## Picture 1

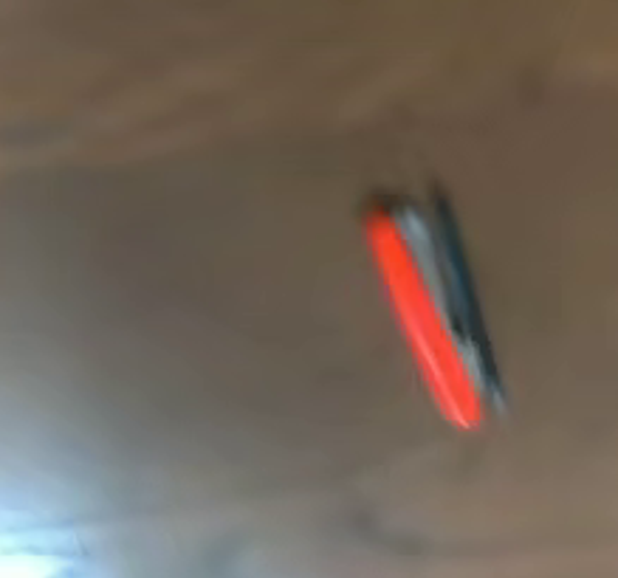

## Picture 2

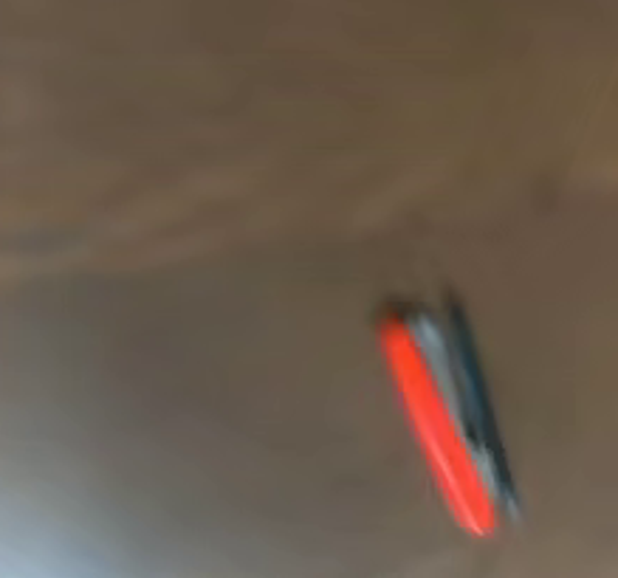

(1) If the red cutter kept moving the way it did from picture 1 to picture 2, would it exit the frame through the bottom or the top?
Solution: the bottom
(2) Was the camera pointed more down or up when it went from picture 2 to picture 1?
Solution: down
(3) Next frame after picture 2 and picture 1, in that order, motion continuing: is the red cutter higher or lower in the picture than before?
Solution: higher
